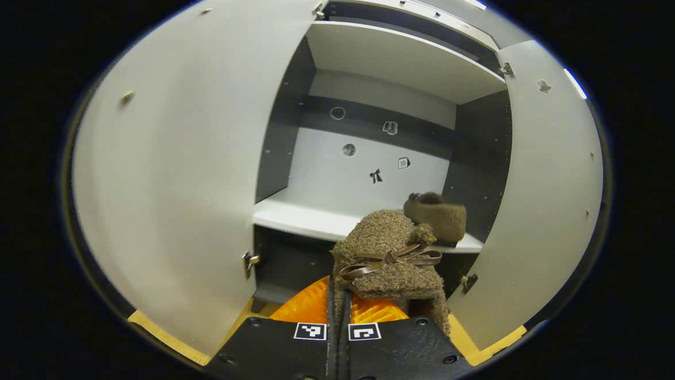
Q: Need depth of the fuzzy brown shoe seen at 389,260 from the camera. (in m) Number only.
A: 0.112
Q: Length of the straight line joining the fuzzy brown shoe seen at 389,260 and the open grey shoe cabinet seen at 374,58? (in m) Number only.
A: 0.530
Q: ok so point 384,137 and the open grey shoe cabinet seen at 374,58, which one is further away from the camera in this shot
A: point 384,137
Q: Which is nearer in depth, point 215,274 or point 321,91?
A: point 215,274
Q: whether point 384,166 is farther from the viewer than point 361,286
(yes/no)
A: yes
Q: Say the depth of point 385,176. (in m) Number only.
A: 0.565
